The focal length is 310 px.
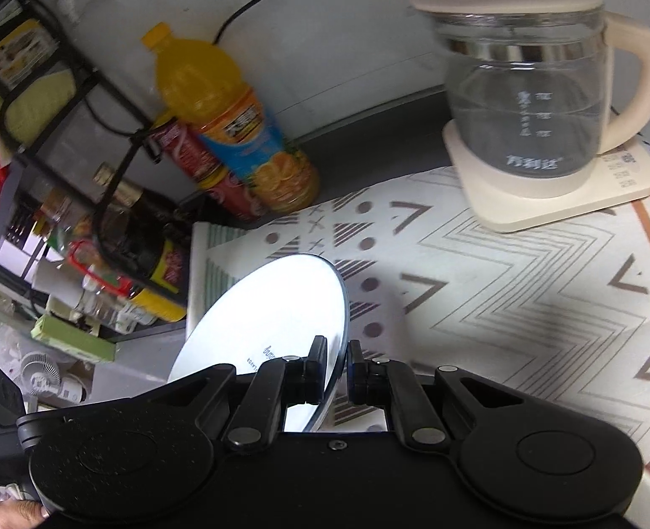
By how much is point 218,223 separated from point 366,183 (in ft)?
0.66

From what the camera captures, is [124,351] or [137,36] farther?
[124,351]

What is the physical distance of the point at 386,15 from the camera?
0.25 m

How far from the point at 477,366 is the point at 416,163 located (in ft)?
0.72

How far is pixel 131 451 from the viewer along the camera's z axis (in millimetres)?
44

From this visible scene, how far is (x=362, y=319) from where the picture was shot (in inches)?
10.82

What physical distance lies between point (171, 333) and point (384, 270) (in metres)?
0.32

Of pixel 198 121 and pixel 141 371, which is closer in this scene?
pixel 198 121

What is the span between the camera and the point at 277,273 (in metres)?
0.19

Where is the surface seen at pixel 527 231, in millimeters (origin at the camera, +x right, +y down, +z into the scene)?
(176, -30, 231)

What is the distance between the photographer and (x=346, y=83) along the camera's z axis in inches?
12.69

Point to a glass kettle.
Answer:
[526, 110]

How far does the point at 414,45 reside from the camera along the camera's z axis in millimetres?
275

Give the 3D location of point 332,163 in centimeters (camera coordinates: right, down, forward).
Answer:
(0.9, -12.5, 37.5)

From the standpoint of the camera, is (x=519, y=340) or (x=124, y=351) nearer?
(x=519, y=340)

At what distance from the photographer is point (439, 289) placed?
251 mm

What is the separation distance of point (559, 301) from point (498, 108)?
5.98 inches

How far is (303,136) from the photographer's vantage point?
0.39 metres

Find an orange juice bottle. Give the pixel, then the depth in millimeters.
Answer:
(227, 118), 265 millimeters
